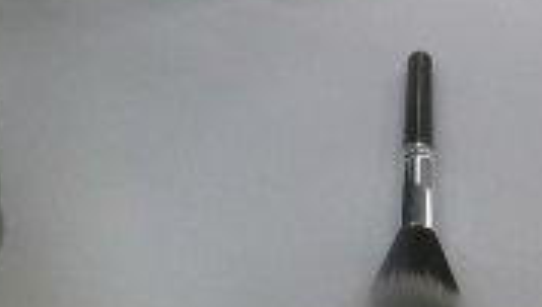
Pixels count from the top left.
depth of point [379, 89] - 0.305 meters
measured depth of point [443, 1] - 0.368 meters
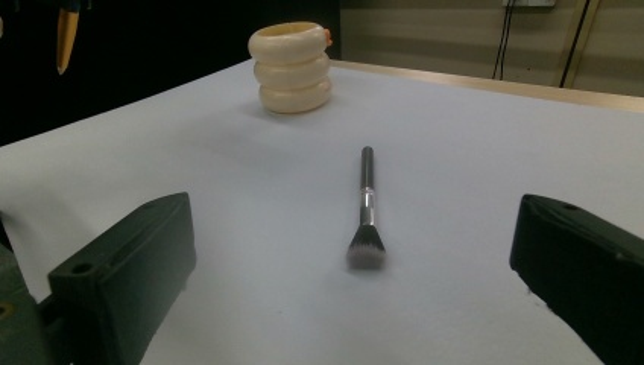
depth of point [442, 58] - 1.484 meters
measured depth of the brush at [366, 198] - 0.264 meters
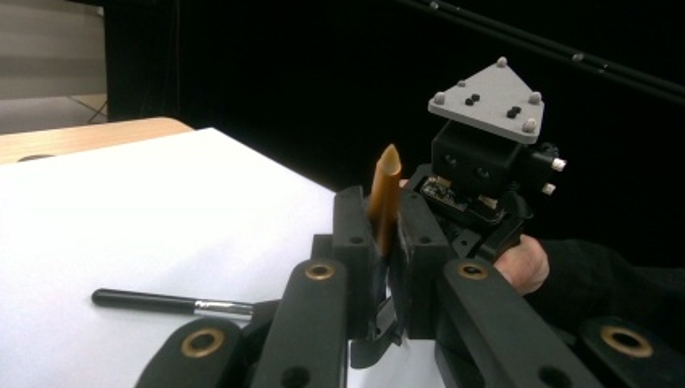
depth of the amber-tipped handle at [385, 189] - 0.086 meters
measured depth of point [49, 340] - 0.231 meters
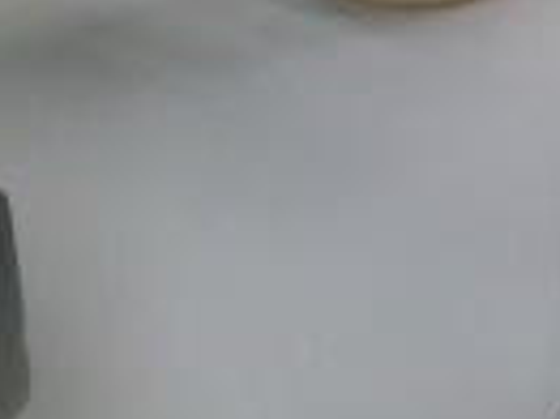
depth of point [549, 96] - 0.339 meters
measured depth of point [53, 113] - 0.379 meters
